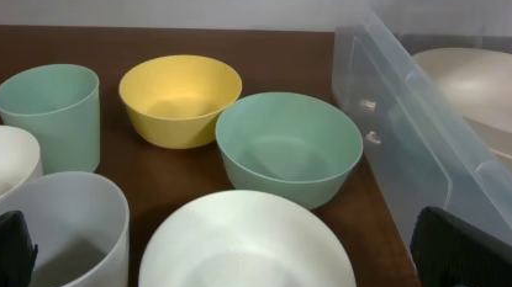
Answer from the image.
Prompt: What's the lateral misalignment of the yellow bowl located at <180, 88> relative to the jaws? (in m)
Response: About 0.052 metres left.

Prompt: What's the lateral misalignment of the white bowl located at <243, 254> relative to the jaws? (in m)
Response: About 0.012 metres right.

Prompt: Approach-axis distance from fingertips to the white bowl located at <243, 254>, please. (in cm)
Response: About 12.6 centimetres along the axis.

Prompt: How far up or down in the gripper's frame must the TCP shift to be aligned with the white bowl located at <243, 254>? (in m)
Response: Move the gripper 0.150 metres down.

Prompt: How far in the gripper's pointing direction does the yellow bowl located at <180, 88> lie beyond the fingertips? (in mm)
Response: 331 millimetres.

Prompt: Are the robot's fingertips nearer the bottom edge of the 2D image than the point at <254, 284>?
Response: No.

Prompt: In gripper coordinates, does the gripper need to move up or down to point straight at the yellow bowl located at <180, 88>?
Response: Move down.

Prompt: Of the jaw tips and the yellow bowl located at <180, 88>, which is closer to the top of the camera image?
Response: The yellow bowl located at <180, 88> is nearer the top of the camera image than the jaw tips.

